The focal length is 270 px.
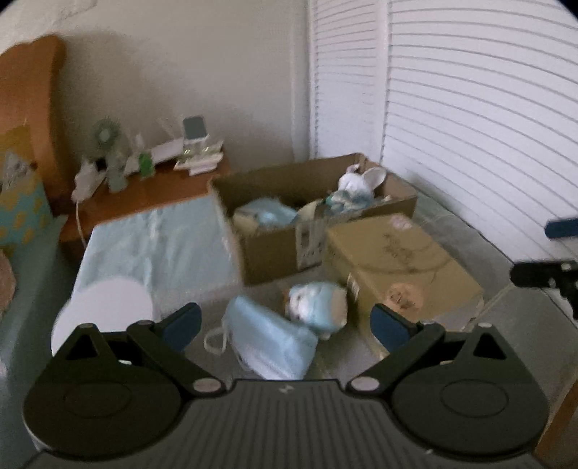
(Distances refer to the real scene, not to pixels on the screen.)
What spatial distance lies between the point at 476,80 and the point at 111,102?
3.172ft

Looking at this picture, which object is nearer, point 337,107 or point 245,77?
point 337,107

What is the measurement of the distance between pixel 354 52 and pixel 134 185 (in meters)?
0.686

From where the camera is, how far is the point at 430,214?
36.1 centimetres

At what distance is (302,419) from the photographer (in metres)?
0.048

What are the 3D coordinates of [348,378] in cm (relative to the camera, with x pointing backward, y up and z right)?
(-18.9, -10.7, 4.9)

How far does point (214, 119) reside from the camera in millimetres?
837

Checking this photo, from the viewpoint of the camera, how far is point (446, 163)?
0.379 metres

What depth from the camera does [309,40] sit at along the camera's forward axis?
0.729m

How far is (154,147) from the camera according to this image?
768 mm

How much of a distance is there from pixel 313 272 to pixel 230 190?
0.498ft

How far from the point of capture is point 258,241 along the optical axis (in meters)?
0.238

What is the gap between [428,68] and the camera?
1.108ft

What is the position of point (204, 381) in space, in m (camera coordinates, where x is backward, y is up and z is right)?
(-0.061, -0.036, -0.021)

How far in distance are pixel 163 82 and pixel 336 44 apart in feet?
1.824

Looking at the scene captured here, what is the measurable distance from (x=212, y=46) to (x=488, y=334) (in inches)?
38.10

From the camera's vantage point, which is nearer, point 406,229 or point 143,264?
point 406,229

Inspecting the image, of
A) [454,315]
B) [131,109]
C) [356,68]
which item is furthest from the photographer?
[131,109]

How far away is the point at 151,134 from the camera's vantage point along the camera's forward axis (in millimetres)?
780

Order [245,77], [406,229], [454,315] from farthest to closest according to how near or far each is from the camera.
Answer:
[245,77] > [406,229] > [454,315]

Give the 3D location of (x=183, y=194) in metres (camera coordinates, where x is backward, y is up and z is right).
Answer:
(-0.580, 0.109, -0.234)

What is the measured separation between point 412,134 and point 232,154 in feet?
2.207

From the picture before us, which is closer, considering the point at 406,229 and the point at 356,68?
the point at 406,229
